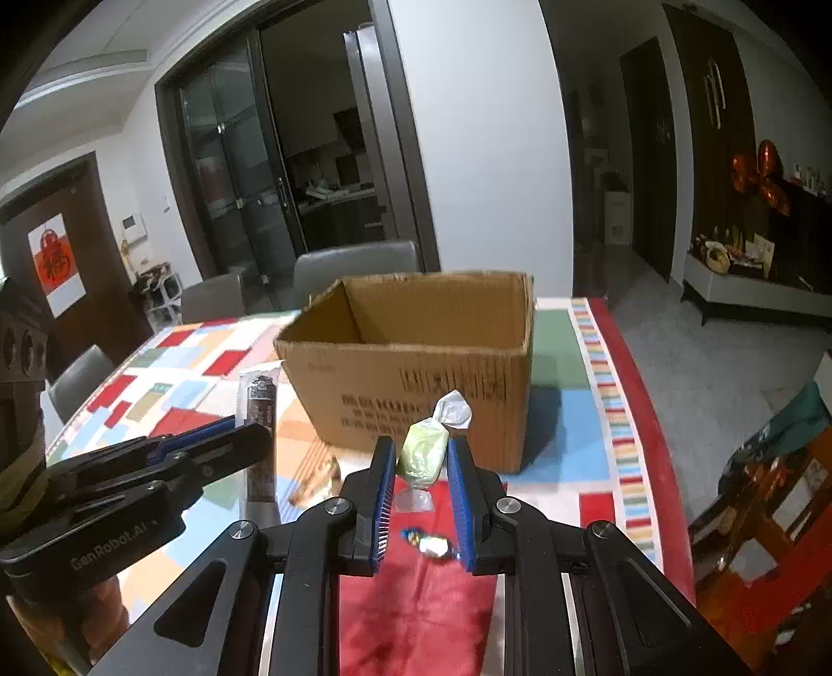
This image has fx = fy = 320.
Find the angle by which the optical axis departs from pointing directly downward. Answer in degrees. about 59 degrees
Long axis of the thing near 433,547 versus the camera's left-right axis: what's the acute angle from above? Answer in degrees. about 33 degrees
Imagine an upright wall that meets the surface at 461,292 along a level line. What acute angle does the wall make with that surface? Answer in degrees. about 3 degrees
